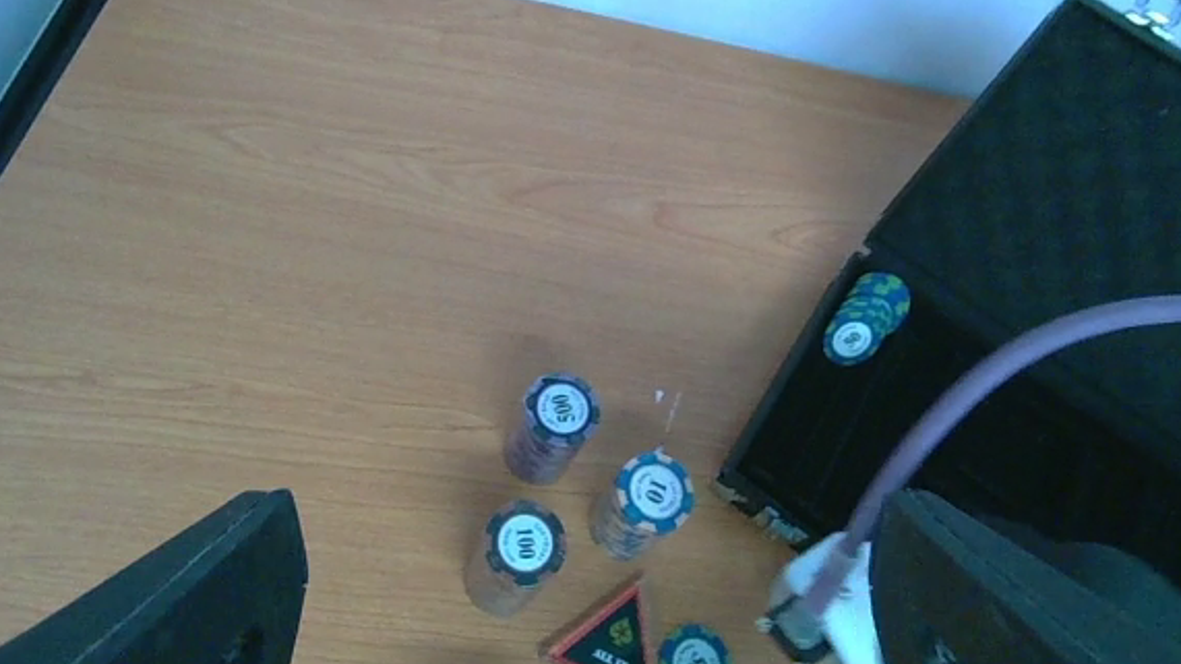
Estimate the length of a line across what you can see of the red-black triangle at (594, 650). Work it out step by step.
Physical size ≈ 5.2 cm
Edge pixels: (549, 657), (646, 644)
Size in the image = sqrt((646 - 549)^2 + (657 - 644)^2) = 98 px
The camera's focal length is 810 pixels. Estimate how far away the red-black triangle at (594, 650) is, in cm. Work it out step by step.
Depth = focal length * physical size / size in the image = 810 * 5.2 / 98 = 43.0 cm
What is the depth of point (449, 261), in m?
0.531
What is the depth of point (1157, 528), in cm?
52.0
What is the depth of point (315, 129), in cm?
56.3
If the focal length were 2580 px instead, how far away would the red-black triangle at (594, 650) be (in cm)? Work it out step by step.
Depth = focal length * physical size / size in the image = 2580 * 5.2 / 98 = 136.9 cm
